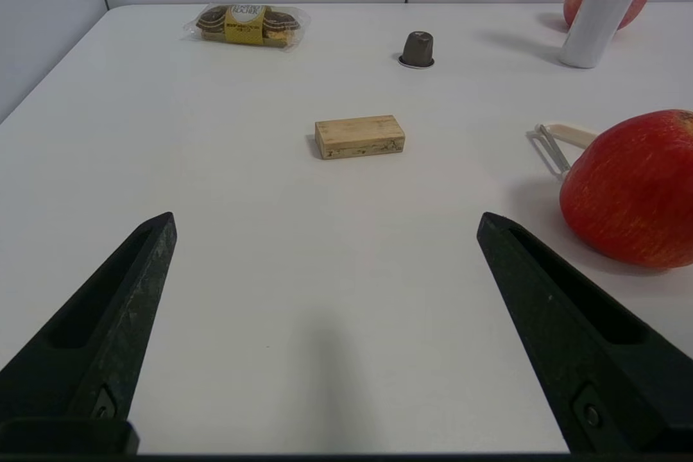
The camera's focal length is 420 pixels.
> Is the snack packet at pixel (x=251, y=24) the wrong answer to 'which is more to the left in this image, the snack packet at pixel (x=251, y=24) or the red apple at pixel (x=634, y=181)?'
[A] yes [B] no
[B] no
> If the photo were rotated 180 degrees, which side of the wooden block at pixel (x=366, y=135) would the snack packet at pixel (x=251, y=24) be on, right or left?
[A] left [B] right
[B] right
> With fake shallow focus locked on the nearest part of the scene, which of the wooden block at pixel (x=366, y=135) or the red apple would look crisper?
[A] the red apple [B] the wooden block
[A] the red apple
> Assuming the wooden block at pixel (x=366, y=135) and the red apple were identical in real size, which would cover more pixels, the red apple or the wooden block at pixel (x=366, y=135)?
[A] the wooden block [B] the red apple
[B] the red apple
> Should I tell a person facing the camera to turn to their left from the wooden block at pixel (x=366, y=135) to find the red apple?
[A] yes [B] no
[A] yes
